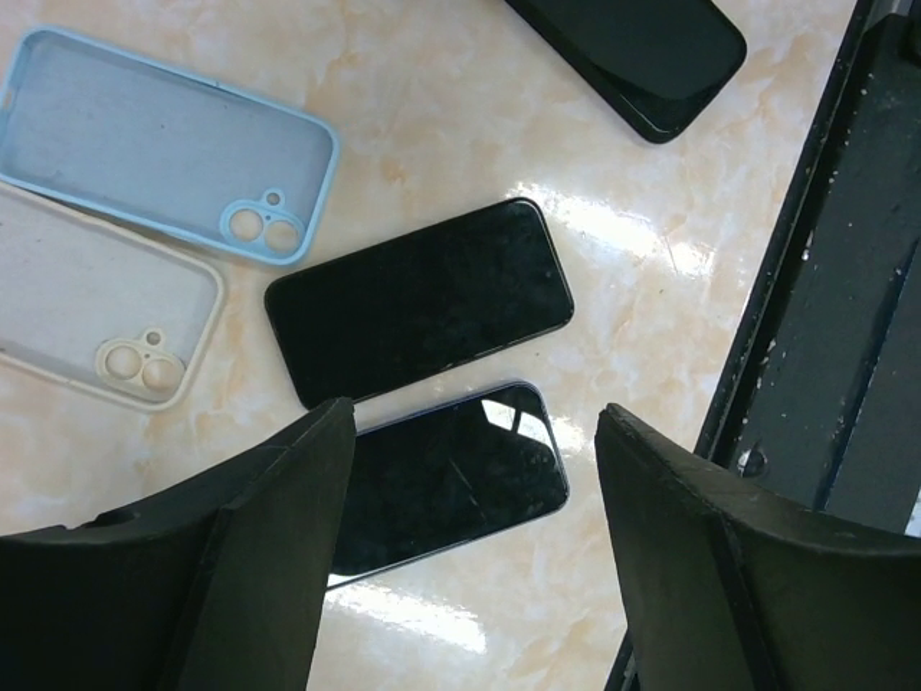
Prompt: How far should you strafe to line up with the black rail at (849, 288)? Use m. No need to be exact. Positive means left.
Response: -0.22

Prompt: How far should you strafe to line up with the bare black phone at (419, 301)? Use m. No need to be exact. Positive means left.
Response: 0.03

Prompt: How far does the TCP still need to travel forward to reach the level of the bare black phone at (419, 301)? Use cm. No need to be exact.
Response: 12

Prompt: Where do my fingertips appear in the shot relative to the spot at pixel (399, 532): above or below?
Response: above

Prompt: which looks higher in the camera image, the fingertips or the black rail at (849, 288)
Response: the black rail at (849, 288)

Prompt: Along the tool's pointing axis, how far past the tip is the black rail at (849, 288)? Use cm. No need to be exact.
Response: 15

